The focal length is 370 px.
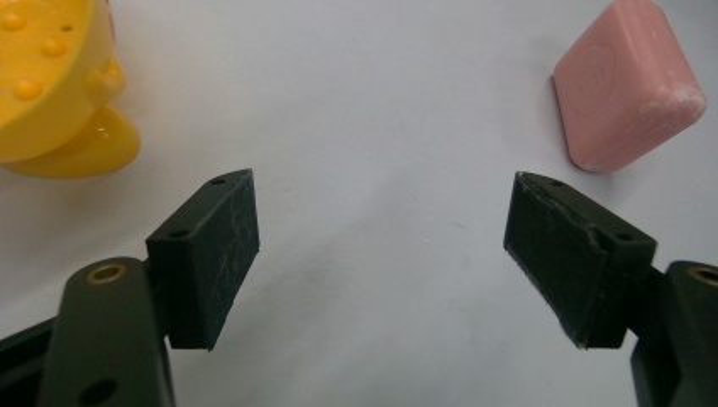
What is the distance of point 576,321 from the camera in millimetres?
80

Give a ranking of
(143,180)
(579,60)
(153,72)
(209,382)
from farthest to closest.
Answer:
(579,60)
(153,72)
(143,180)
(209,382)

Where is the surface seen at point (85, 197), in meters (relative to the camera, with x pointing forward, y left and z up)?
(0.140, 0.105, 0.002)

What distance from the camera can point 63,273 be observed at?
127 mm

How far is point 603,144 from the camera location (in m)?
0.18

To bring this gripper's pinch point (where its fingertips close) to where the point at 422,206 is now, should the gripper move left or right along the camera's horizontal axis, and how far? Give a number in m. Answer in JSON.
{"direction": "right", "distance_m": 0.024}

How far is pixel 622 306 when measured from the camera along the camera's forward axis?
0.245 ft

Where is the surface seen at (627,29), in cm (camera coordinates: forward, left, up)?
(17.5, -12.9, 8.3)

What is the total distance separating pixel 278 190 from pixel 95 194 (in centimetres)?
7.0

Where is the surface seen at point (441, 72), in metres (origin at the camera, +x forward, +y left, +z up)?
(0.211, -0.047, 0.076)

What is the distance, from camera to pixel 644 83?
157mm

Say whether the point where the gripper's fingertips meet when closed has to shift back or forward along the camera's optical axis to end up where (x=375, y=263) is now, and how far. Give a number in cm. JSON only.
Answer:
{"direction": "forward", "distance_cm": 4.1}

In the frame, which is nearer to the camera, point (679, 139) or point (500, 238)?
point (500, 238)

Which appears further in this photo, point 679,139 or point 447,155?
point 679,139

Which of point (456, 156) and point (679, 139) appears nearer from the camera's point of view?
point (456, 156)

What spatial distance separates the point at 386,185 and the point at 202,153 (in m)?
0.08

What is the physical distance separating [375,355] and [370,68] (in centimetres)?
14.5

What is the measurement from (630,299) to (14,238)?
0.19m

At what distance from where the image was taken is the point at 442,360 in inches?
5.38

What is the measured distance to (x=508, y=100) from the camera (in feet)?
0.69

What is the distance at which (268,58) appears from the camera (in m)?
0.19

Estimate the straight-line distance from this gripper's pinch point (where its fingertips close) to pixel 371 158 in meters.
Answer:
0.07

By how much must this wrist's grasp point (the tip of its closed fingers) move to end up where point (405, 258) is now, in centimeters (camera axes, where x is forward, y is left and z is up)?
(4.5, -1.4, -2.7)

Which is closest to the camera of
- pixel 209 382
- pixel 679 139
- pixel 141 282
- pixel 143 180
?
pixel 141 282

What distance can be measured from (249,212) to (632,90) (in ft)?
0.56

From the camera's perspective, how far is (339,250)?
0.489 ft
